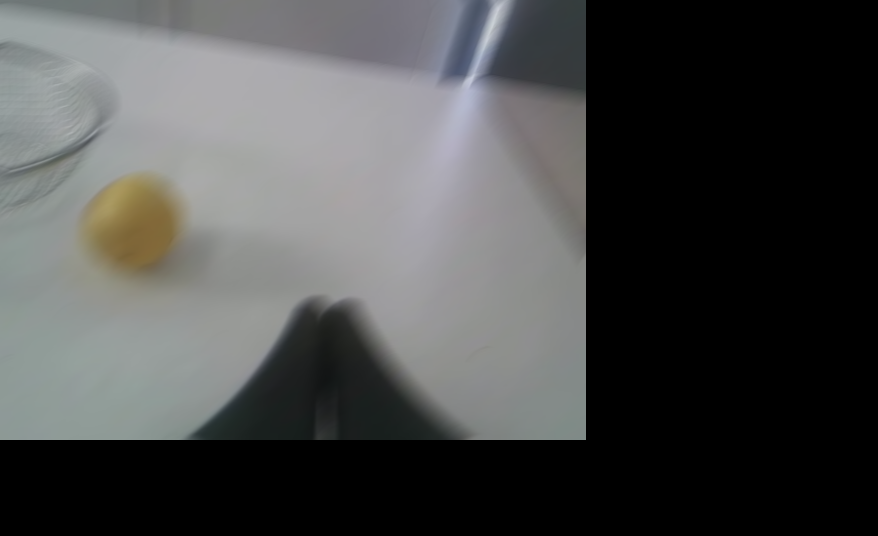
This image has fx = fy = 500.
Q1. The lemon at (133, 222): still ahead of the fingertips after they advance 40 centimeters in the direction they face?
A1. no

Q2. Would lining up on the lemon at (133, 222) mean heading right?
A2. no

